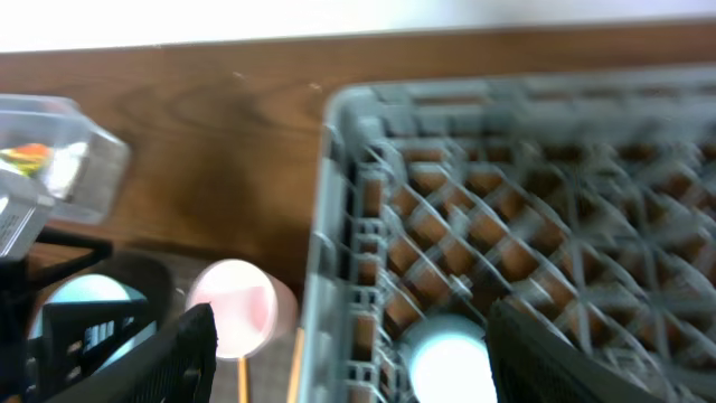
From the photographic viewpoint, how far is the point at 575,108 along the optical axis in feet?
0.967

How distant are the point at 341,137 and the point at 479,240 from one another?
162 mm

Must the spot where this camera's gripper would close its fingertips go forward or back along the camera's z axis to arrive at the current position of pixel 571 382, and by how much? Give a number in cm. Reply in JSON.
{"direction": "back", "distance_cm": 2.7}

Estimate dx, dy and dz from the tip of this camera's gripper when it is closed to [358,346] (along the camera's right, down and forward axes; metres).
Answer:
(0.004, 0.103, 0.245)

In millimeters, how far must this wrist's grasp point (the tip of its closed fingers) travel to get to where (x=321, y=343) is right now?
195

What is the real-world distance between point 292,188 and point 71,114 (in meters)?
0.254

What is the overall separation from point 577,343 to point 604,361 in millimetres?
21

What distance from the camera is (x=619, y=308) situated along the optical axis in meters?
0.298

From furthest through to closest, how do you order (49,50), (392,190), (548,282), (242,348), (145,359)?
1. (49,50)
2. (392,190)
3. (548,282)
4. (242,348)
5. (145,359)

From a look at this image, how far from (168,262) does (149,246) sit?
0.039m

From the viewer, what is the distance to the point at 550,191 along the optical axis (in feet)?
1.111

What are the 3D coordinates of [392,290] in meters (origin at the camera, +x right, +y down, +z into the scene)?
(0.035, 0.086, 0.344)

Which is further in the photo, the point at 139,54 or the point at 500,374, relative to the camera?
the point at 139,54

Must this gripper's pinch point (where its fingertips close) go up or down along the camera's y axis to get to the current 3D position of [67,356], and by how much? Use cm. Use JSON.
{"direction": "down", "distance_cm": 5.8}

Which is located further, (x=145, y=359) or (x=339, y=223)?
(x=339, y=223)

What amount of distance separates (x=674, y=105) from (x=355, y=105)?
0.824 ft

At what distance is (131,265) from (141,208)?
71 millimetres

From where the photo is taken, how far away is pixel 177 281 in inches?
15.79

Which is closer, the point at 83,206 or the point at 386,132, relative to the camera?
the point at 386,132

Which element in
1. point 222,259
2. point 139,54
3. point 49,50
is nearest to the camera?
point 222,259

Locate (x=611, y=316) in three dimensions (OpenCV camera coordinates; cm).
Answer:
(21.4, 9.7, 30.0)

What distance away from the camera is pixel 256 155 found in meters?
0.432

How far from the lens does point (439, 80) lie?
1.340ft

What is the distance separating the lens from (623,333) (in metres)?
0.291

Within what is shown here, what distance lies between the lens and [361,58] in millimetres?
439

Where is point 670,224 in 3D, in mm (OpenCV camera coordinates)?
(265, 21, 301)

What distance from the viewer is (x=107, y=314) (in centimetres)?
23.4
